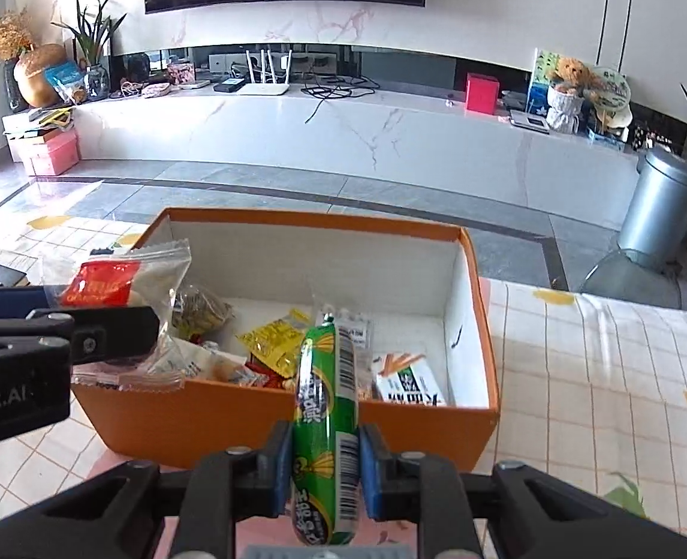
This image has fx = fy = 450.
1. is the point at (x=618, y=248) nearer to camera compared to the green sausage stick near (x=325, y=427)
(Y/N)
N
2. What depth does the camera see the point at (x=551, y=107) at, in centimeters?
151.6 cm
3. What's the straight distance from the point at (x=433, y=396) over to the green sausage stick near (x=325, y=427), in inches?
9.9 in
